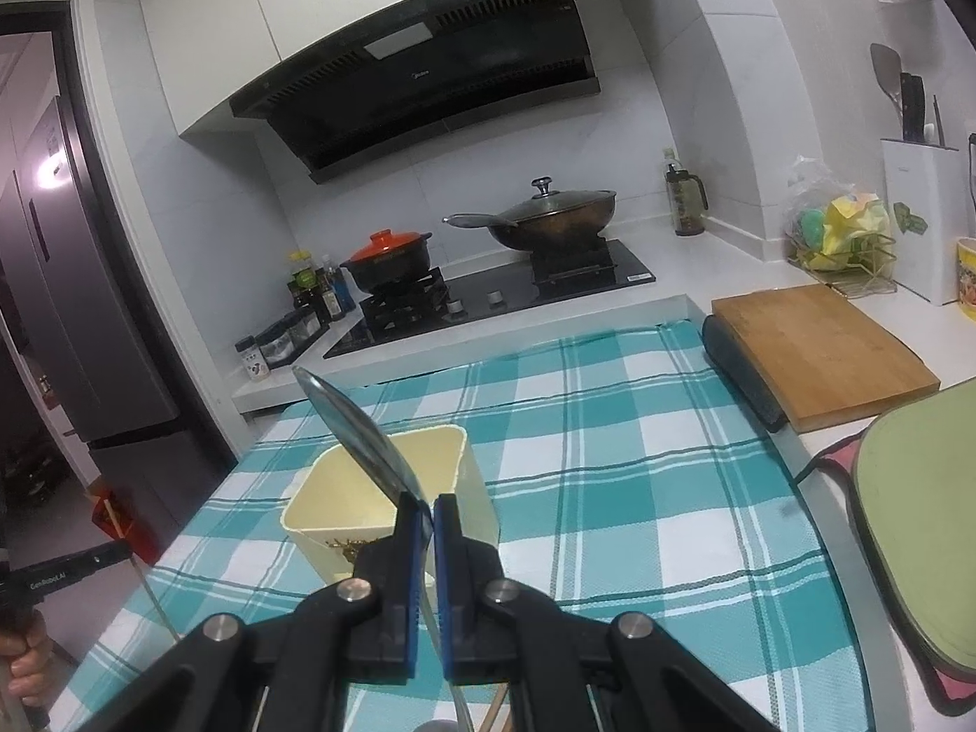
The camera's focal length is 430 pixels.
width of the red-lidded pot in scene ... 20.3 cm
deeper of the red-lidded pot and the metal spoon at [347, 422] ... the red-lidded pot
